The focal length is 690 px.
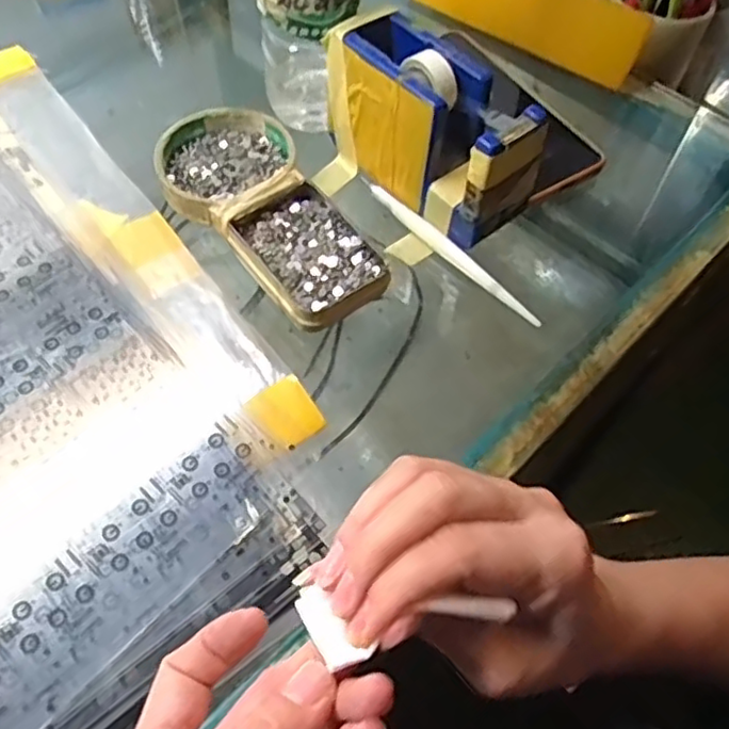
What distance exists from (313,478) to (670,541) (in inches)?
34.28

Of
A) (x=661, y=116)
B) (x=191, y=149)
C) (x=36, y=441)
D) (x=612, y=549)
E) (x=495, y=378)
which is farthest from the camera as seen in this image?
(x=612, y=549)

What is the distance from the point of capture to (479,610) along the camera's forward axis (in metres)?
0.22

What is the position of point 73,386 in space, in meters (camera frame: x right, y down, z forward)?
(-0.142, 0.011, 0.336)

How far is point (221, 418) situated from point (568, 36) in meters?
0.38

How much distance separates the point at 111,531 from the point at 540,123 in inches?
11.22

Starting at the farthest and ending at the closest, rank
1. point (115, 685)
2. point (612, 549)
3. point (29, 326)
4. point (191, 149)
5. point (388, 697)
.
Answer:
point (612, 549), point (191, 149), point (29, 326), point (115, 685), point (388, 697)

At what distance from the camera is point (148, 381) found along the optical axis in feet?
1.11

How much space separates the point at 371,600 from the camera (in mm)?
212

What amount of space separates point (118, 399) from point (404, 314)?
0.30 metres

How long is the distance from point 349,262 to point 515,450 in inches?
5.45

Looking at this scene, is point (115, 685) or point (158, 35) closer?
point (115, 685)

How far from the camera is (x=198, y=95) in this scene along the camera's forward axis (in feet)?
2.80

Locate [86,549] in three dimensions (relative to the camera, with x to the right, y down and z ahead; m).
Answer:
(-0.120, 0.080, 0.297)

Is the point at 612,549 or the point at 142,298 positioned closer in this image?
the point at 142,298

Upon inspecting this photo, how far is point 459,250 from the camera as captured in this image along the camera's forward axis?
1.306 feet

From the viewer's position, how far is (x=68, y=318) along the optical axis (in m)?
0.36

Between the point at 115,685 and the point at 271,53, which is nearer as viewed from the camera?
the point at 115,685

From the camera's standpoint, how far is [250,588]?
0.978ft

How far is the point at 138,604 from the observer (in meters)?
0.29

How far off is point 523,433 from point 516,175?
14.0 centimetres

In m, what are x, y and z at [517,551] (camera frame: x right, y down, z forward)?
(0.048, 0.059, 0.216)

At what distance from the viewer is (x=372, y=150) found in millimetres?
422
